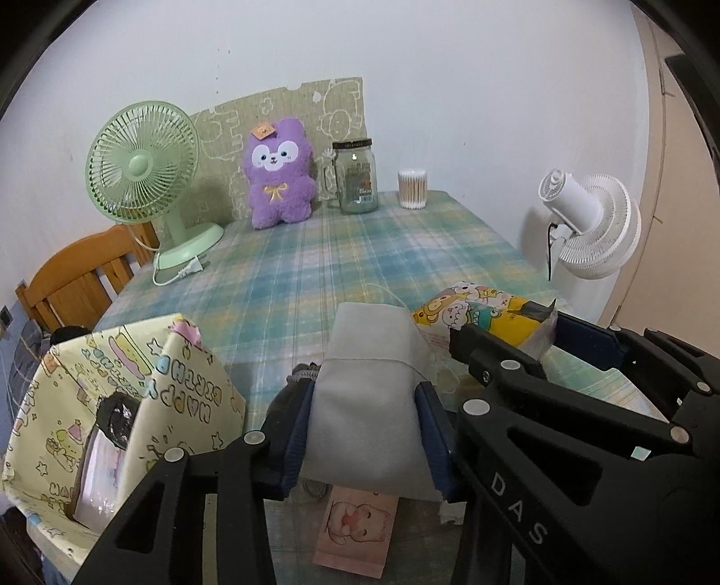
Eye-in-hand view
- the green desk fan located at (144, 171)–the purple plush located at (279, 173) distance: 246mm
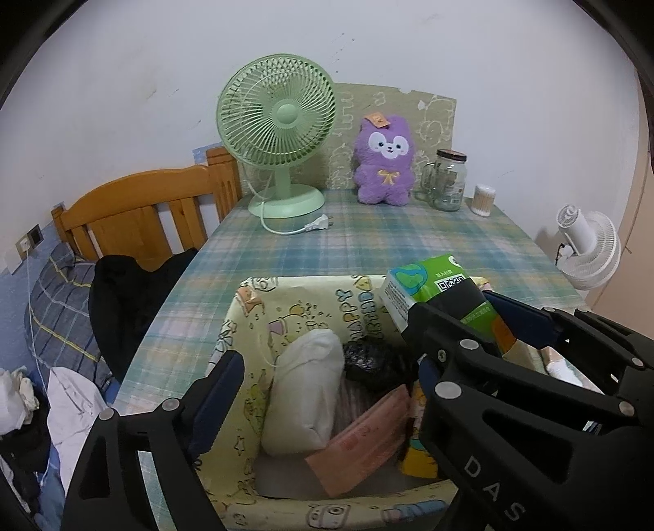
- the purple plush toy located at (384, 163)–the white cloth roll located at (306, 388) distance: 487mm
